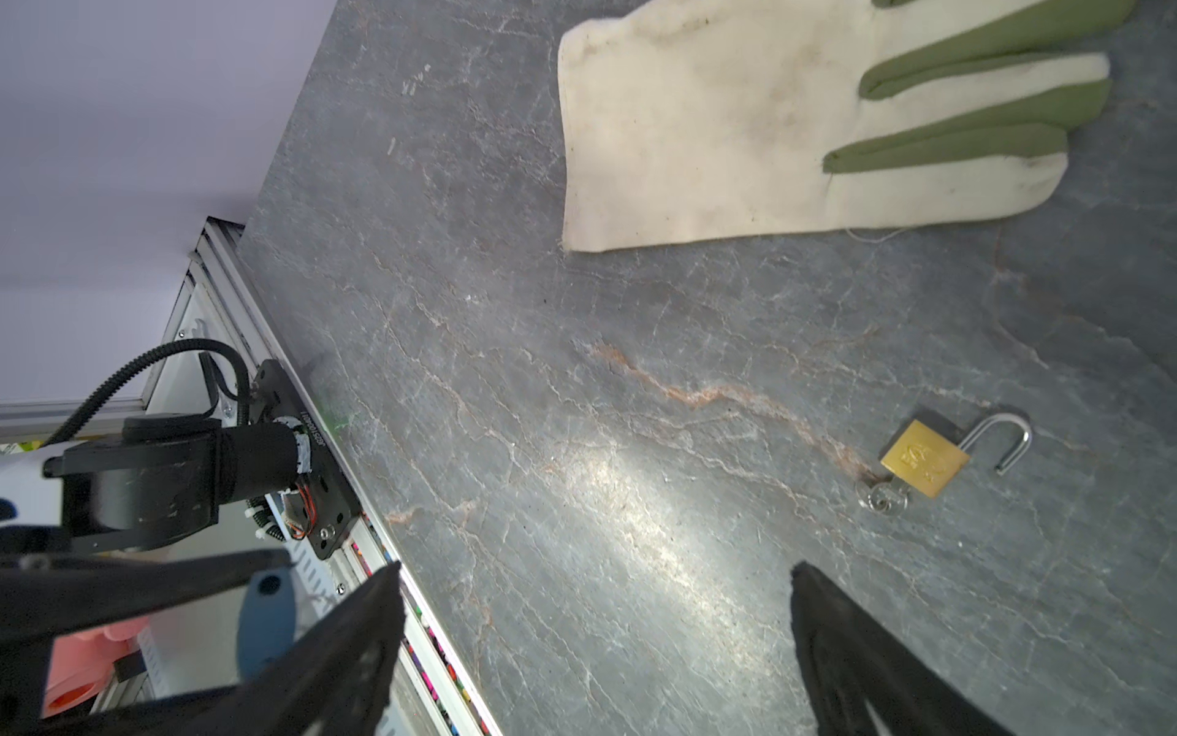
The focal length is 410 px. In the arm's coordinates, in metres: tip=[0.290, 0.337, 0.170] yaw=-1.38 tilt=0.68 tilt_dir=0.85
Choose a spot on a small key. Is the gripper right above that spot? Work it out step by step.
Small key: pixel (881, 496)
Going straight down, the gripper lands at: (714, 460)
Offset right in the picture ≈ 0.079 m
Offset up in the picture ≈ -0.010 m
Picture right, in the arm's axes = (cos(yaw), sin(yaw)) = (cos(-1.38), sin(-1.38)) = (0.190, -0.982)
Picture up, in the arm's axes = (-sin(yaw), cos(yaw)) = (0.982, 0.190)
Move = offset right · picture right + offset up · picture up = 0.079 · (0.190, -0.982) + (-0.010) · (0.982, 0.190) = (0.005, -0.079) m
New position = tip + move = (0.290, 0.337) + (0.005, -0.079) = (0.295, 0.258) m
Length of the move = √(0.005² + (-0.079)²) = 0.079 m
Lined up (within 0.02 m)? 0.079 ≥ 0.02, so no
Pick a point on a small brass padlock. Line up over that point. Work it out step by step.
Small brass padlock: pixel (924, 459)
Going straight down, the gripper lands at: (714, 460)
Offset right in the picture ≈ 0.095 m
Offset up in the picture ≈ 0.009 m
Picture right, in the arm's axes = (cos(yaw), sin(yaw)) = (cos(-1.38), sin(-1.38)) = (0.190, -0.982)
Picture up, in the arm's axes = (-sin(yaw), cos(yaw)) = (0.982, 0.190)
Move = offset right · picture right + offset up · picture up = 0.095 · (0.190, -0.982) + 0.009 · (0.982, 0.190) = (0.027, -0.092) m
New position = tip + move = (0.290, 0.337) + (0.027, -0.092) = (0.317, 0.245) m
Length of the move = √(0.027² + (-0.092)²) = 0.096 m
Already lined up (within 0.02 m)? 0.096 ≥ 0.02, so no
